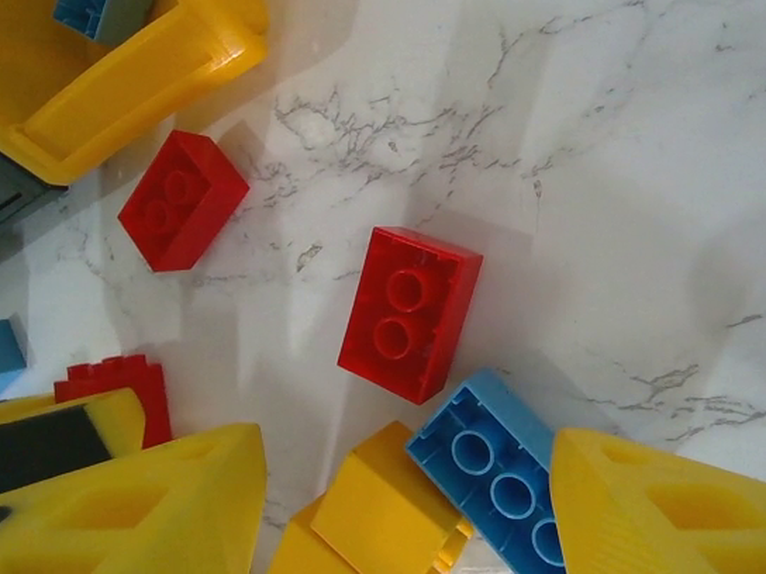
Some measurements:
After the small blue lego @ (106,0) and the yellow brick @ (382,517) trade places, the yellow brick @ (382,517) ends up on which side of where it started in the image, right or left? Left
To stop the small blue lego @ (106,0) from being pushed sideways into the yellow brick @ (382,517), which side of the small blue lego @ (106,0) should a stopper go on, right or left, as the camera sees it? Right
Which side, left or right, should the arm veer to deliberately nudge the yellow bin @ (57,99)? Left
